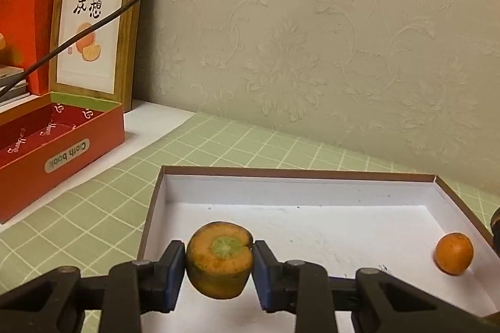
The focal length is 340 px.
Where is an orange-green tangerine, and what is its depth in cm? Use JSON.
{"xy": [220, 259], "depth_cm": 14.0}
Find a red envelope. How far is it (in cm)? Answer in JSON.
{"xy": [21, 10], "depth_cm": 61.8}
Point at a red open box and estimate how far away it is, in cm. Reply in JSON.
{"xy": [46, 150], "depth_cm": 34.7}
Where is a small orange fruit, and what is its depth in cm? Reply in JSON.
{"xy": [454, 252], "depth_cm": 25.7}
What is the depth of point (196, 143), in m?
0.484
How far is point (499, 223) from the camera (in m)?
0.176
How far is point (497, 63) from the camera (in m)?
0.354
